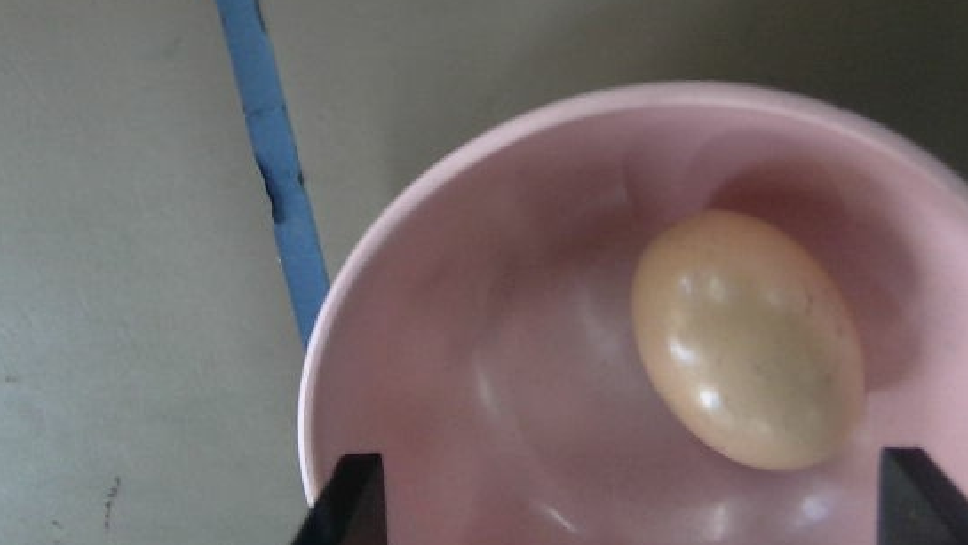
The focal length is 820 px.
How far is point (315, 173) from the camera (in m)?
0.191
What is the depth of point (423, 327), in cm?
17.0
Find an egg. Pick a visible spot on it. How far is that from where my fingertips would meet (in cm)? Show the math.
Where the fingertips would meet: pixel (626, 471), depth ≈ 16.0 cm
Egg: pixel (748, 347), depth ≈ 15.8 cm
Ahead = object depth - fingertip depth = 15.8 - 16.0 = -0.2 cm
Right of the fingertips ≈ 2.3 cm
Down from the fingertips ≈ -2.5 cm
Total distance = √(ahead² + right² + down²) = √((-0.2)² + 2.3² + (-2.5)²) = 3.4 cm
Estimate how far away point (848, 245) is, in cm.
17.2
